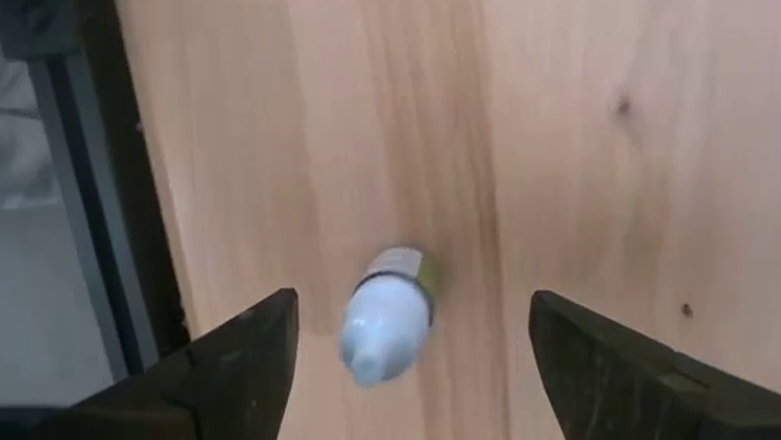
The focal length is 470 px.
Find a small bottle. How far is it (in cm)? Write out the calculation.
Position in the image: (388, 313)
Edge pixels: (351, 298), (427, 337)
Size in the image = sqrt((427 - 351)^2 + (337 - 298)^2) = 85 px
Actual size: about 1.7 cm
Distance from the camera = focal length * actual size / size in the image = 470 * 1.7 / 85 = 9.4 cm
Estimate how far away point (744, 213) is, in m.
0.102
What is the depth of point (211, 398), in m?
0.062
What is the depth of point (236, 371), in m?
0.070
